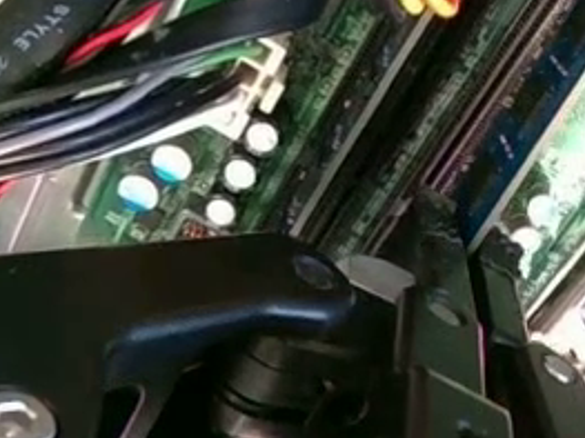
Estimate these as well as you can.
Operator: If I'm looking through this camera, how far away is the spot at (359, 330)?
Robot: Around 0.117 m.
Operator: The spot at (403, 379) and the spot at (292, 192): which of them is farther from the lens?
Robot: The spot at (292, 192).
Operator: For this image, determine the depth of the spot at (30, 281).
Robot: Around 0.090 m.
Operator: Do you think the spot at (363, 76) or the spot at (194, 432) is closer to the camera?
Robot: The spot at (194, 432).
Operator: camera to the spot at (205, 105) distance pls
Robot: Around 0.138 m.
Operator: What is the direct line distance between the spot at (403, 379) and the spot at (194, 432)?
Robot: Around 0.028 m.
